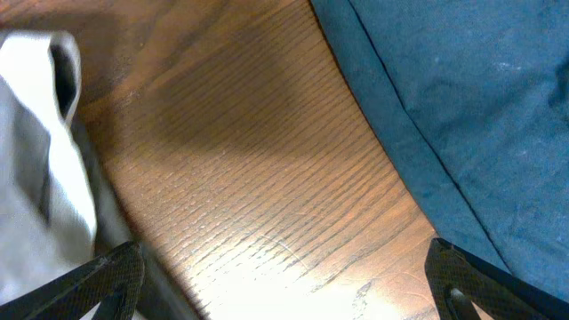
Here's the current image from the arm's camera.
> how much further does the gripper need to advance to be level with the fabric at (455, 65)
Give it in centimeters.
around 11.9 cm
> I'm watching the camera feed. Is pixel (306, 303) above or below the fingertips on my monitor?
below
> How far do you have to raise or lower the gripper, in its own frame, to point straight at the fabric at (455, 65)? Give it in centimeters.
up: 5.0 cm
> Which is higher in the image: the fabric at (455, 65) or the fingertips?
the fabric at (455, 65)
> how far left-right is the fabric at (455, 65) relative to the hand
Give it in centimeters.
right: 10.9 cm
